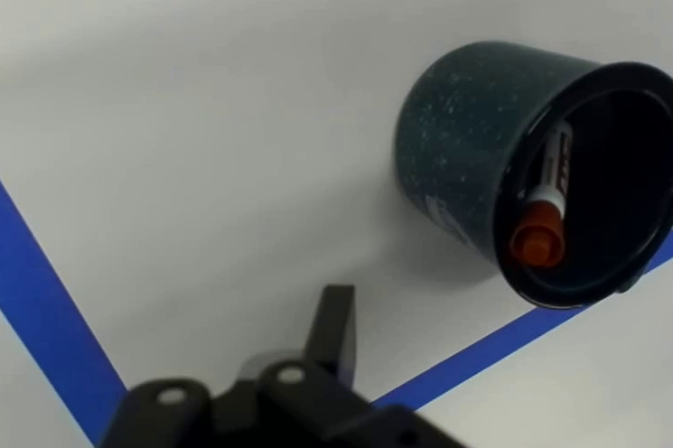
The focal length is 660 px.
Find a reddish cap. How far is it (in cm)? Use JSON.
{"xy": [535, 242], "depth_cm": 23.2}
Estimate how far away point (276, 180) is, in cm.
28.9
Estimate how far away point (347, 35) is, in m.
0.279
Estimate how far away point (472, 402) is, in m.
0.399
